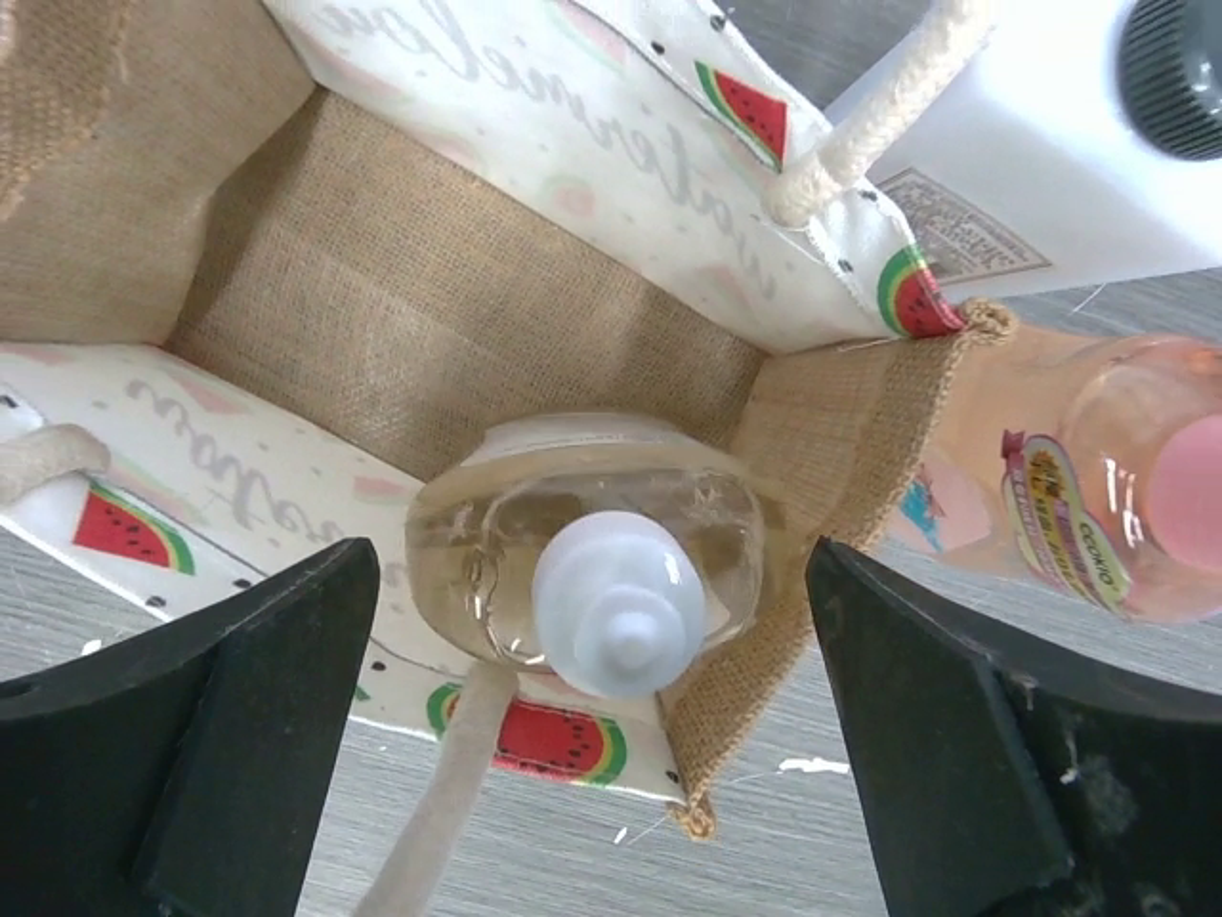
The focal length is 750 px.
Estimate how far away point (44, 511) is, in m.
0.155
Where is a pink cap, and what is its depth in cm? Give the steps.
Pixel: (1186, 478)
Endpoints: (1182, 428), (1182, 562)
Apparent size = 562 - 428 = 134 px
Actual size: about 2.5 cm
Distance = focal length * actual size / apparent size = 750 * 2.5 / 134 = 14.0 cm
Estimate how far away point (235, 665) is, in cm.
9.3
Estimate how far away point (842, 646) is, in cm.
12.9
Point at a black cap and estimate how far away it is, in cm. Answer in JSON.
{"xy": [1173, 37], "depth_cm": 13.1}
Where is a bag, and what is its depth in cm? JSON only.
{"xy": [346, 285], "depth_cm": 28.9}
